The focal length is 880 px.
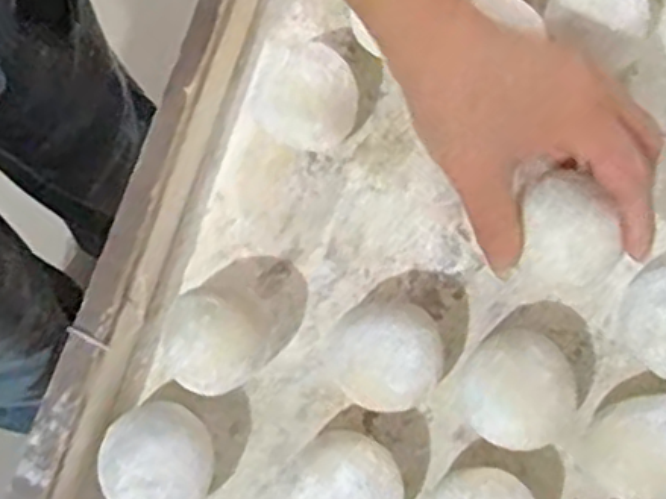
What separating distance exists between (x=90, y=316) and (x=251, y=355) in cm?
7.8

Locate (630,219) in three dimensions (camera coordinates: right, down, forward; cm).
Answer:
(13.3, -1.4, 39.7)

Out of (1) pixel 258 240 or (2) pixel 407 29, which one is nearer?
(2) pixel 407 29

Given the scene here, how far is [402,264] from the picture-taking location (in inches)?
18.54

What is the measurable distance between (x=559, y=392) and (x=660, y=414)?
0.151 ft

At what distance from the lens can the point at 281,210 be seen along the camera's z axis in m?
0.48

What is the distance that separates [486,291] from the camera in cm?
46.8

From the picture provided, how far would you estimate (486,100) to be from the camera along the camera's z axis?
368 mm

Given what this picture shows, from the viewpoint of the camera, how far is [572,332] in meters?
0.46

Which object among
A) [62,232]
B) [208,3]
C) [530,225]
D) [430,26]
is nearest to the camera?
[430,26]

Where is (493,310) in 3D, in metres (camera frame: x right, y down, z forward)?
(0.085, 0.032, 0.466)

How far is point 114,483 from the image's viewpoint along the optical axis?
40.4cm

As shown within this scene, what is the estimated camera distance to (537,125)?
37.0cm

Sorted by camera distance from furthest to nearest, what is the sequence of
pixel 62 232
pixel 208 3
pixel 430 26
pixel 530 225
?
pixel 62 232, pixel 208 3, pixel 530 225, pixel 430 26

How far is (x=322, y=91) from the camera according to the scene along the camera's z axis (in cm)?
45.2

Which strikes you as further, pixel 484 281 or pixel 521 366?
pixel 484 281

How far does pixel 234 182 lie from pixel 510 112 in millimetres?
175

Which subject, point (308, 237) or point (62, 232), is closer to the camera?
point (308, 237)

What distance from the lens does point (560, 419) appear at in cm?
41.2

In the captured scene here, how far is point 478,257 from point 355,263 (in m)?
0.07

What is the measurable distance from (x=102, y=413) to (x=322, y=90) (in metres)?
0.20

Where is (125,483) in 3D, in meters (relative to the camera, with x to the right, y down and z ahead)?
(-0.095, 0.107, 0.401)

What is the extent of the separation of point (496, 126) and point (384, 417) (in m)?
0.16
